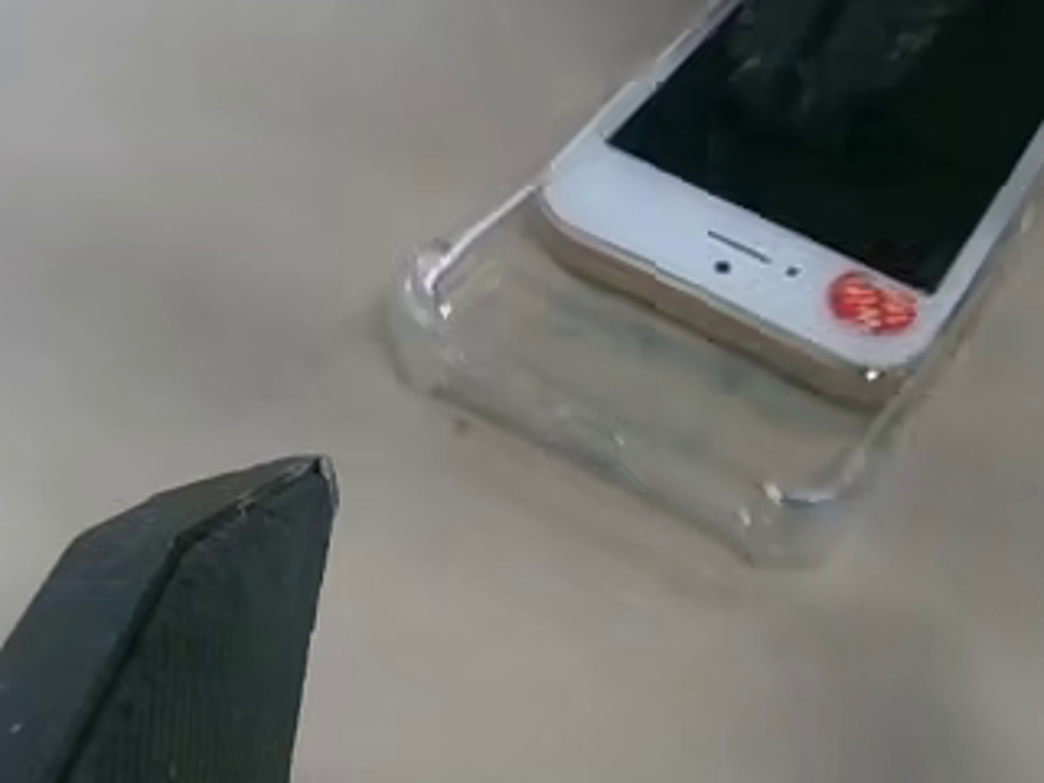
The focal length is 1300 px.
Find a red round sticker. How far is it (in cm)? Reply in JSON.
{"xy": [862, 301], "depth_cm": 15.2}
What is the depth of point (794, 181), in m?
0.16
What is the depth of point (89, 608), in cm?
6.8
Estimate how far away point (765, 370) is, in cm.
15.4
